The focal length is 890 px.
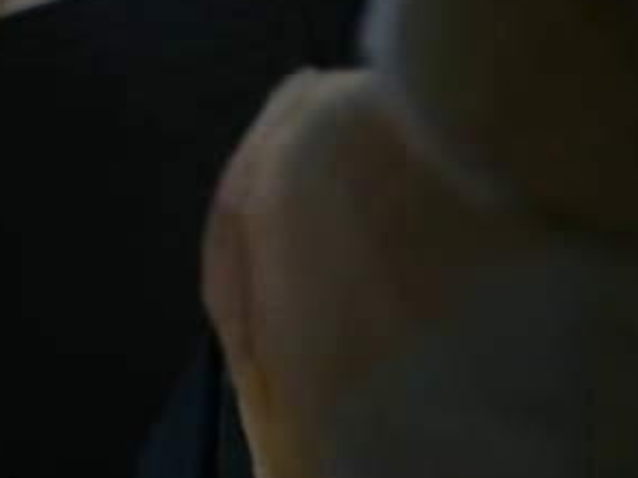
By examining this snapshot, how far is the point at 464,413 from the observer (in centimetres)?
7.5

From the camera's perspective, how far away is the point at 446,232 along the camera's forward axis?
80 mm

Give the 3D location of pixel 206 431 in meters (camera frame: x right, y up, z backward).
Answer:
(-0.009, -0.015, -0.073)

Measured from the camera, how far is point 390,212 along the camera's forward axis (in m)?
0.08

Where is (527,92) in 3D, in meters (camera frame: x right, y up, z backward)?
(0.020, 0.014, -0.084)

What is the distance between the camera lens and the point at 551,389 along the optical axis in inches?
2.97

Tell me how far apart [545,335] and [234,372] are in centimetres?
2.7

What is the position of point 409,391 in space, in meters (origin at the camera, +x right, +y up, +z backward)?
(0.007, -0.013, -0.075)

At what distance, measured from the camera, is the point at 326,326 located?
0.254ft

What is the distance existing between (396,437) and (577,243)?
0.02m

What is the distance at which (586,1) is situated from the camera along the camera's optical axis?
0.08 metres

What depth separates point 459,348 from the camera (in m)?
0.08

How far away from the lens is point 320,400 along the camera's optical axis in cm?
7.5

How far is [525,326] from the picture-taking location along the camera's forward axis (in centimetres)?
7.7
